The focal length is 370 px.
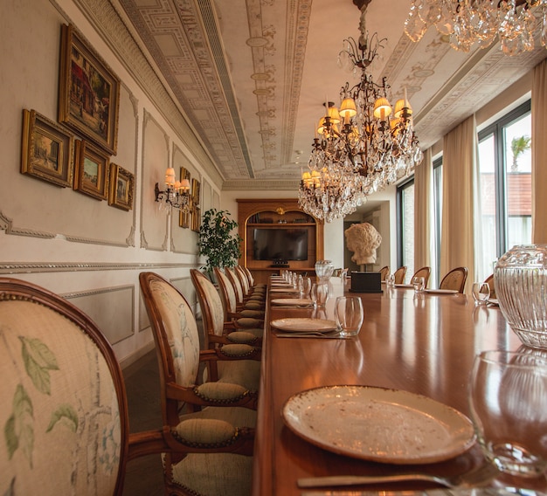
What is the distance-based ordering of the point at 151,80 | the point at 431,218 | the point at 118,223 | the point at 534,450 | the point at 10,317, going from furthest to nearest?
the point at 431,218, the point at 151,80, the point at 118,223, the point at 10,317, the point at 534,450

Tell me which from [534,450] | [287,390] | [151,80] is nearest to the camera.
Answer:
[534,450]

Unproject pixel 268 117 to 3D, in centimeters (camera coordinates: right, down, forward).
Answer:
(-6, -172, 493)

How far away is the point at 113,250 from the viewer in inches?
114

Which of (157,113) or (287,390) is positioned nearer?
(287,390)

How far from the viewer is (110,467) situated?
2.03 feet

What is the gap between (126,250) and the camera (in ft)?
10.4

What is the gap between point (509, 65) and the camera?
360 centimetres

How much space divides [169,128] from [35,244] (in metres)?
2.84

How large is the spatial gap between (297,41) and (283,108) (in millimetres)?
1427

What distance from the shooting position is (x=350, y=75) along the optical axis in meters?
3.87

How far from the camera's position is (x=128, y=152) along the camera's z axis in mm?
3145

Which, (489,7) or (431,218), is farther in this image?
(431,218)

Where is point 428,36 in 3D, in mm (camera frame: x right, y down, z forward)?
(1322, -1807, 3191)

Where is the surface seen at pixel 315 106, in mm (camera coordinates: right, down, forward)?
(511, -1747, 4605)

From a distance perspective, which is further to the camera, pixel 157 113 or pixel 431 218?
pixel 431 218

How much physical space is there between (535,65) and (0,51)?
4274 mm

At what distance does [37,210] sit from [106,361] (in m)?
1.65

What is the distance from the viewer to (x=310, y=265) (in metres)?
8.82

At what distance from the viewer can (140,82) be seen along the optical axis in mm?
3377

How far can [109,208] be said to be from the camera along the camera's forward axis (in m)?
2.82

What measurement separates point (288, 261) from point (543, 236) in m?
5.76

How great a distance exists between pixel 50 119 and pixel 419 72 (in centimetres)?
341
